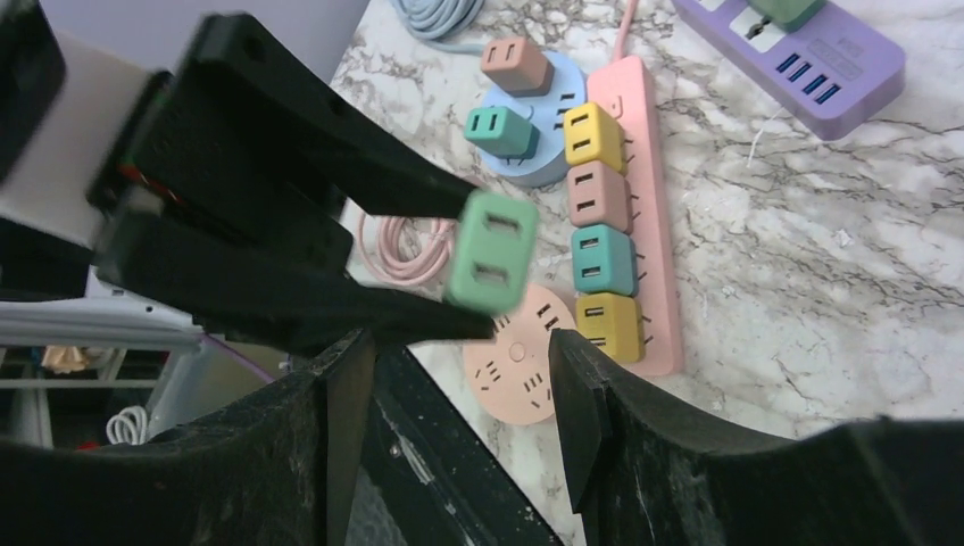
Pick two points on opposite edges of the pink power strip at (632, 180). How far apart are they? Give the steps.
Actual size: about 22.6 cm
Edge pixels: (616, 62), (660, 374)
Size in the image = sqrt((660 - 616)^2 + (374 - 62)^2) = 315 px
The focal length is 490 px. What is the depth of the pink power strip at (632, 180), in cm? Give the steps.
Distance from the camera = focal length * actual size / size in the image = 490 * 22.6 / 315 = 35.2 cm
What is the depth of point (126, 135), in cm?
14.5
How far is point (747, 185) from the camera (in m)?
0.319
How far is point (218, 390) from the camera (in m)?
0.734
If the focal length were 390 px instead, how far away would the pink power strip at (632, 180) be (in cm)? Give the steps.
Distance from the camera = focal length * actual size / size in the image = 390 * 22.6 / 315 = 28.0 cm
